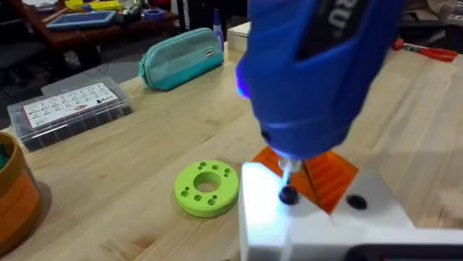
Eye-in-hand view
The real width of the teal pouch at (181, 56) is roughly 10 cm.
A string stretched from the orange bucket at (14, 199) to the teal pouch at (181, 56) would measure 44 cm.
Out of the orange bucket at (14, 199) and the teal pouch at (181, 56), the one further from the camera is the teal pouch.
